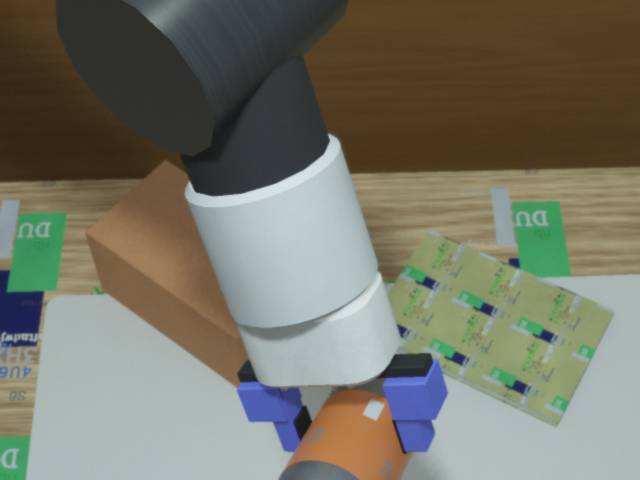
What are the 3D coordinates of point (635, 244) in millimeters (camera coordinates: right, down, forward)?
(277, 4, 1059)

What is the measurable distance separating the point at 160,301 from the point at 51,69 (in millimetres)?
400

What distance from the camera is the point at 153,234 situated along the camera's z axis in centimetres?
96.5

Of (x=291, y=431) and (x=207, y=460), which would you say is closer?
(x=291, y=431)

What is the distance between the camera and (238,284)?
51.5cm

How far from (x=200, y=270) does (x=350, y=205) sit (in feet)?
1.453

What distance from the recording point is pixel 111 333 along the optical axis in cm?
101.4

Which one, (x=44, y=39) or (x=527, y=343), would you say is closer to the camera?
(x=527, y=343)

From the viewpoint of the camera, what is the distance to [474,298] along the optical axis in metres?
1.015

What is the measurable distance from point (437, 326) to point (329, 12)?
542 mm

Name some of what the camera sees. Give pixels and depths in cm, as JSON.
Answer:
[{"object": "book", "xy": [496, 326], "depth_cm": 99.9}]

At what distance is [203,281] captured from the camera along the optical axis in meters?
0.938

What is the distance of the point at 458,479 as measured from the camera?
93.2 cm

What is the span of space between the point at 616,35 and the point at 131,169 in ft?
1.835

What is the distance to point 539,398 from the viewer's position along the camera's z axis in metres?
0.960

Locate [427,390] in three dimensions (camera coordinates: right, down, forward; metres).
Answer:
(0.048, 0.067, 0.538)

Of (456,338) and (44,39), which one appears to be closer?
(456,338)

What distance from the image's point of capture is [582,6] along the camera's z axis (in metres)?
1.193
